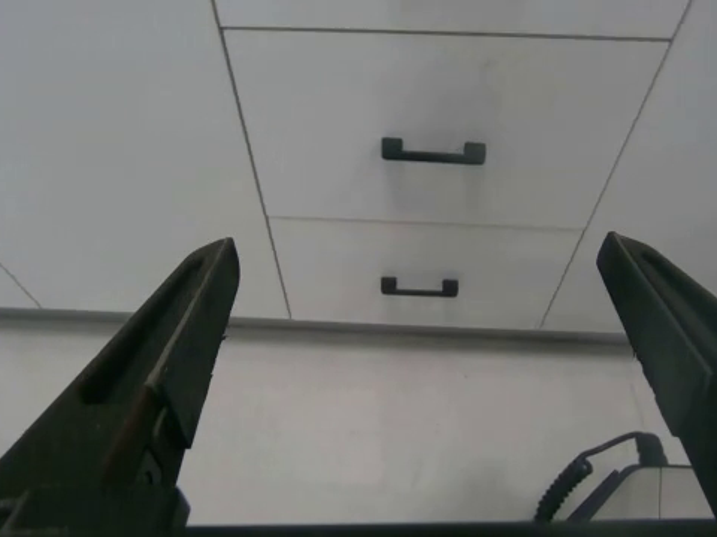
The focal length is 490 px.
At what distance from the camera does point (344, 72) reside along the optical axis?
0.404 m

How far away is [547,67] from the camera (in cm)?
38.6

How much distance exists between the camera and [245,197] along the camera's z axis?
1.716 ft

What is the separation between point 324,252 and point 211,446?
332 mm

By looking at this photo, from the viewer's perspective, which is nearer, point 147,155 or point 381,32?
point 381,32

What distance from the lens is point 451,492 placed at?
0.644 metres

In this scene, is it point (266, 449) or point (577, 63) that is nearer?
point (577, 63)

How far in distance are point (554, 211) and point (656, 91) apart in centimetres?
14.9

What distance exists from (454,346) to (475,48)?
20.12 inches

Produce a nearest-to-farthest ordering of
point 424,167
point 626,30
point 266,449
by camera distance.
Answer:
1. point 626,30
2. point 424,167
3. point 266,449

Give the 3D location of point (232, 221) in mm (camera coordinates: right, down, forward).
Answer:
(-139, -52, 554)

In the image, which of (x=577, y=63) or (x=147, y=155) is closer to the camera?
(x=577, y=63)

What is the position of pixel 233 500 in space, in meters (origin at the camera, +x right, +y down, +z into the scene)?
(-0.163, 0.306, 0.642)

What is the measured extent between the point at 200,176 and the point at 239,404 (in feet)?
1.211

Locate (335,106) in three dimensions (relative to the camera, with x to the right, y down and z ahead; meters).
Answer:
(-0.019, -0.141, 0.430)

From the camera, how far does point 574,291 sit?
2.018ft

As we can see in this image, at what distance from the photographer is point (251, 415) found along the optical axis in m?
0.716

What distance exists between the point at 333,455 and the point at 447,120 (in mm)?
479

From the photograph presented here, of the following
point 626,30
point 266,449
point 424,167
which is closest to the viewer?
point 626,30

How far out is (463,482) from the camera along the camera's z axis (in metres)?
0.652

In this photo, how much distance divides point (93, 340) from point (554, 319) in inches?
28.24

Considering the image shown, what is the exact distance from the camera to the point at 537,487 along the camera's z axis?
64.6 centimetres

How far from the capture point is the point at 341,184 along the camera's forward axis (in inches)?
19.66
